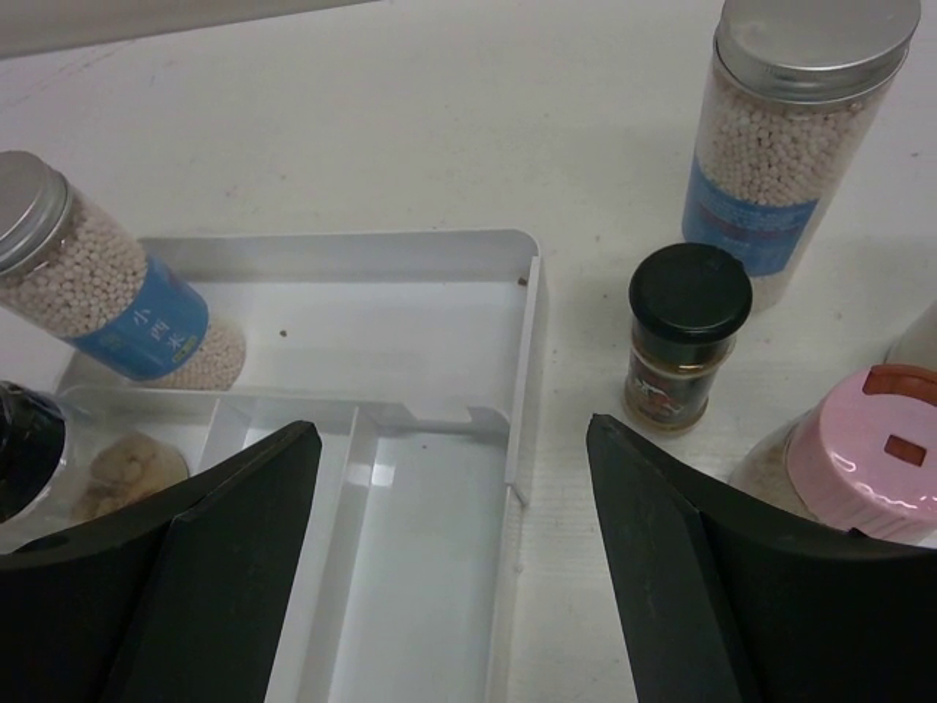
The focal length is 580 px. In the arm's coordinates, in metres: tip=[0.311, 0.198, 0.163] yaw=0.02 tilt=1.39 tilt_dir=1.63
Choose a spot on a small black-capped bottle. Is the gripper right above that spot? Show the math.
Small black-capped bottle: pixel (684, 344)
Spot straight below the gripper: (530, 543)
Gap right in the picture ≈ 0.069 m
Gap up in the picture ≈ 0.042 m
Picture right, in the arm's axes = (cos(yaw), sin(yaw)) = (cos(0.02), sin(0.02)) = (1.000, 0.020)
Picture up, in the arm's axes = (-sin(yaw), cos(yaw)) = (-0.020, 1.000)
Move = gap right × picture right + gap up × picture up = 0.069 × (1.000, 0.020) + 0.042 × (-0.020, 1.000) = (0.068, 0.043) m
Target = tip + move = (0.311, 0.198) + (0.068, 0.043) = (0.379, 0.241) m
Length of the move = √(0.068² + 0.043²) = 0.080 m
Lined up (within 0.02 m)? 0.080 ≥ 0.02, so no
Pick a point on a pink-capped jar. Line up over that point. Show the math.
Pink-capped jar: pixel (879, 456)
Spot straight below the gripper: (530, 543)
Gap right in the picture ≈ 0.113 m
Gap up in the picture ≈ -0.004 m
Picture right, in the arm's axes = (cos(yaw), sin(yaw)) = (cos(0.02), sin(0.02)) = (1.000, 0.020)
Picture up, in the arm's axes = (-sin(yaw), cos(yaw)) = (-0.020, 1.000)
Move = gap right × picture right + gap up × picture up = 0.113 × (1.000, 0.020) + (-0.004) × (-0.020, 1.000) = (0.113, -0.002) m
Target = tip + move = (0.311, 0.198) + (0.113, -0.002) = (0.424, 0.196) m
Length of the move = √(0.113² + (-0.002)²) = 0.113 m
Already lined up (within 0.02 m)? 0.113 ≥ 0.02, so no
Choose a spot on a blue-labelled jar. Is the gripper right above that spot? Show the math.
Blue-labelled jar: pixel (800, 132)
Spot straight below the gripper: (530, 543)
Gap right in the picture ≈ 0.117 m
Gap up in the picture ≈ 0.104 m
Picture right, in the arm's axes = (cos(yaw), sin(yaw)) = (cos(0.02), sin(0.02)) = (1.000, 0.020)
Picture up, in the arm's axes = (-sin(yaw), cos(yaw)) = (-0.020, 1.000)
Move = gap right × picture right + gap up × picture up = 0.117 × (1.000, 0.020) + 0.104 × (-0.020, 1.000) = (0.115, 0.106) m
Target = tip + move = (0.311, 0.198) + (0.115, 0.106) = (0.426, 0.304) m
Length of the move = √(0.115² + 0.106²) = 0.156 m
Lined up (within 0.02 m)? 0.156 ≥ 0.02, so no
